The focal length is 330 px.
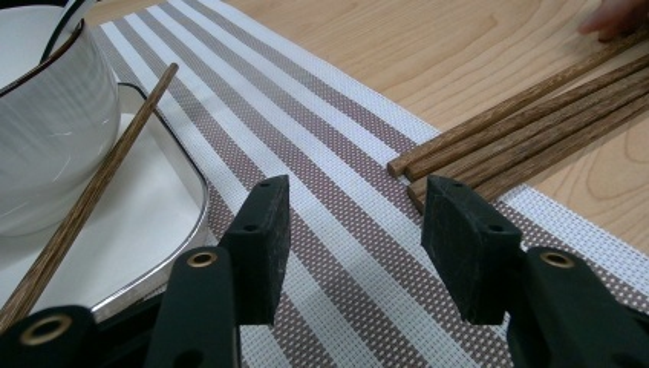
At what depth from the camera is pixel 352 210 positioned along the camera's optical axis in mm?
143

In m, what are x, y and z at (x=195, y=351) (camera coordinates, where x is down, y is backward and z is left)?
(0.023, -0.046, 0.018)

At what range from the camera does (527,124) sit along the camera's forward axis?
0.16m

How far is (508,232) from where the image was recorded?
0.07 m

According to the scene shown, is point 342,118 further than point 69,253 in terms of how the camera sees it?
Yes

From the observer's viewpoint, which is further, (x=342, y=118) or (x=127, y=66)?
(x=127, y=66)

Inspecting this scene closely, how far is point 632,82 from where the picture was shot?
0.561ft

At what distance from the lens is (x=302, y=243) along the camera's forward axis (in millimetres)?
135

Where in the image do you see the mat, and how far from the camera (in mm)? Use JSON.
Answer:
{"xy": [337, 131], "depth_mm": 177}

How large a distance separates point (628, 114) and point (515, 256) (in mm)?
146

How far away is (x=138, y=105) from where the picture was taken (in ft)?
0.64

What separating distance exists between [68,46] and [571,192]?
0.20m

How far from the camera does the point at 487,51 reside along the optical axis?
0.684 ft

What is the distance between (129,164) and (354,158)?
0.12 m

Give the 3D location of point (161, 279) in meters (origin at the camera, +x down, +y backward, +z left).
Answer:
(0.031, -0.106, 0.052)

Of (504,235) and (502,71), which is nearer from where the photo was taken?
(504,235)

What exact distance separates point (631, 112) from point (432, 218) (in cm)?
14.0

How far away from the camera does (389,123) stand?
17.6 cm
